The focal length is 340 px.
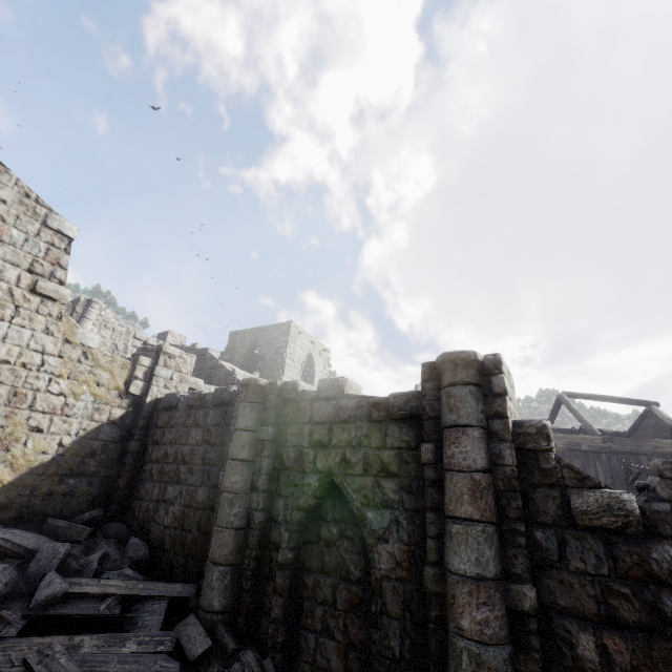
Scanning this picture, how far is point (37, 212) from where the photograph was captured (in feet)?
29.6

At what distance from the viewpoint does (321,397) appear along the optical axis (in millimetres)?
7062

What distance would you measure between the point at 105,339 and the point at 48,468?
12003 mm

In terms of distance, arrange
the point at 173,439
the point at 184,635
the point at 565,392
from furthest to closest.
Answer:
the point at 565,392
the point at 173,439
the point at 184,635

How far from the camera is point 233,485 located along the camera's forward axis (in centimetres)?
684

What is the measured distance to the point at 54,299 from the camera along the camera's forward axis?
29.5ft

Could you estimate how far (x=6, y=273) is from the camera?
8.30 metres

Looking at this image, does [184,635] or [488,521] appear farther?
[184,635]

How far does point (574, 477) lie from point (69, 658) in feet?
24.3

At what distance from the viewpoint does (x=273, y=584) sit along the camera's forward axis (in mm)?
6141

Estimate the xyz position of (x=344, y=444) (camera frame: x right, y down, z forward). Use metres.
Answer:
(0.17, 2.08, 6.42)

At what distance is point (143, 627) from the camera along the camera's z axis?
5.61m

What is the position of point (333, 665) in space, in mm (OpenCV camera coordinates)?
(-42, 5258, 5367)

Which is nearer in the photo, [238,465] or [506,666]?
[506,666]

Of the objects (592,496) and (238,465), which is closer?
(592,496)

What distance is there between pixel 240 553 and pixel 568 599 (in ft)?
17.4

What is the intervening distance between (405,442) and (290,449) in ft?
8.39

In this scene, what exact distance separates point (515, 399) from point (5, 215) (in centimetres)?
1246

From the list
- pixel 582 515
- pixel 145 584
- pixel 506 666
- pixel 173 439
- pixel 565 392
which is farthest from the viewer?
pixel 565 392

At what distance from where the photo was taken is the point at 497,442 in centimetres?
486

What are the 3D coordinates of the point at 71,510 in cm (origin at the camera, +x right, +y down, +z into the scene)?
(-675, 447, 859)

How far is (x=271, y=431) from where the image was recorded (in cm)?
719

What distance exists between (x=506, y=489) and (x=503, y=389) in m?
1.40
